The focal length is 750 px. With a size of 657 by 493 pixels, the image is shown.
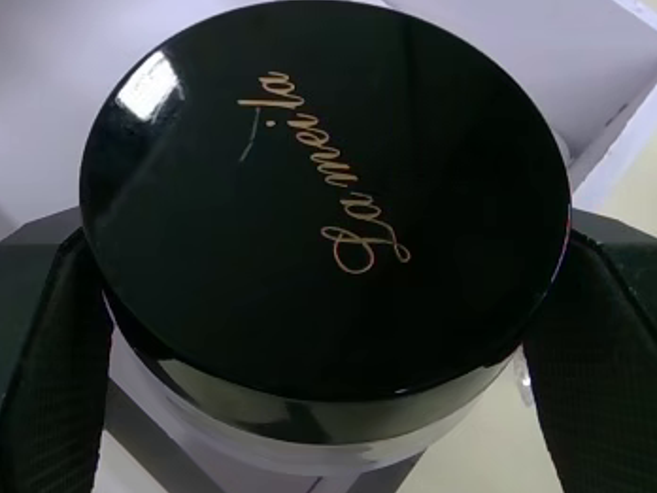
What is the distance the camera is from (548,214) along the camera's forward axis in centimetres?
7.7

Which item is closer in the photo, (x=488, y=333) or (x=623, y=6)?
(x=488, y=333)

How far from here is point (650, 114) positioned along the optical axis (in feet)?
0.495

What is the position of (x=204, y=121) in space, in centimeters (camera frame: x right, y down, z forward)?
(-1.3, -1.4, 7.9)

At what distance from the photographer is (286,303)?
71mm

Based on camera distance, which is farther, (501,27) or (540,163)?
(501,27)

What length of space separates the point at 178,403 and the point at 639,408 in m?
0.044

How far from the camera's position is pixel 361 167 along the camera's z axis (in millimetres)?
78

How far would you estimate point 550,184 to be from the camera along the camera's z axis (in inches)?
3.12

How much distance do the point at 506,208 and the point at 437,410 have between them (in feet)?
0.069

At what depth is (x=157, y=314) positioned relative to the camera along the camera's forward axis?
0.228 ft

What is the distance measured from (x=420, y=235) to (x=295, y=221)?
0.48 inches

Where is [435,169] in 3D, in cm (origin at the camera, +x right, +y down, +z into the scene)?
(1.1, -0.8, 7.9)

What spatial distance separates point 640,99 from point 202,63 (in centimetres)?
11.1

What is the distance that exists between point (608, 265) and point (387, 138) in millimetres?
25

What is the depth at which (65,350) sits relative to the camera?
73mm

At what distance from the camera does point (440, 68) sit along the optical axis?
8.5cm

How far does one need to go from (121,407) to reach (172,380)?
0.92 inches

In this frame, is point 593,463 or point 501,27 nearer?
point 593,463

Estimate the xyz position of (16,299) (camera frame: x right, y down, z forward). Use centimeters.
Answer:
(-3.0, 0.5, 7.0)

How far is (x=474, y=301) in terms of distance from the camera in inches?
2.87
